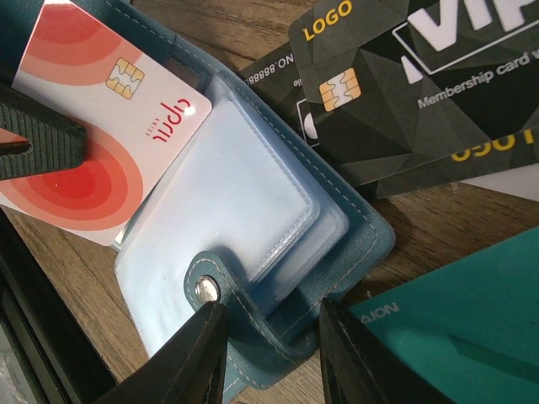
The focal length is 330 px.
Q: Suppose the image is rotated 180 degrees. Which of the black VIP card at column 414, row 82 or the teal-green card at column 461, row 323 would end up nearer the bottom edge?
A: the black VIP card
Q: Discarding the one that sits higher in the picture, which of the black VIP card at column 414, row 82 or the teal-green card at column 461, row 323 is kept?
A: the teal-green card
